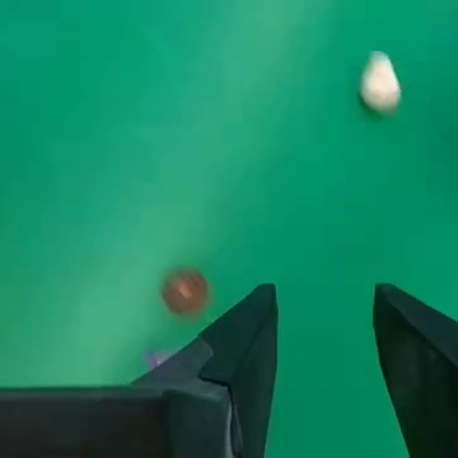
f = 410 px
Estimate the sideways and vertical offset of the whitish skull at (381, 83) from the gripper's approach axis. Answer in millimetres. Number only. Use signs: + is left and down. (-47, -55)
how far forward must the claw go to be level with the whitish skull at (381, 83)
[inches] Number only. 7
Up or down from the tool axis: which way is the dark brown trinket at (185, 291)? down
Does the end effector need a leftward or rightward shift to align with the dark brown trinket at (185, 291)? left
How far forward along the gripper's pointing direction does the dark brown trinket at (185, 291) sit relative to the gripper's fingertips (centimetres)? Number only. 8
